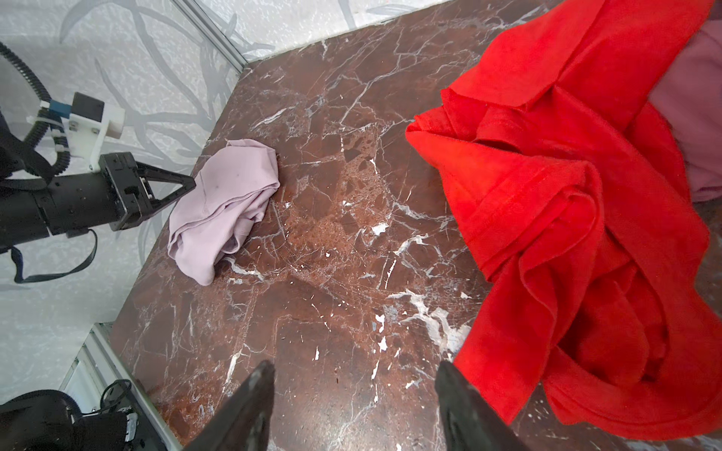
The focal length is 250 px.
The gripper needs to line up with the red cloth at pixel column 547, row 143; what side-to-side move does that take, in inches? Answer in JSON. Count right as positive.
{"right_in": 6.5}
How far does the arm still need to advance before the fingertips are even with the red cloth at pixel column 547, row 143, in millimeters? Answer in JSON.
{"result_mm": 152}
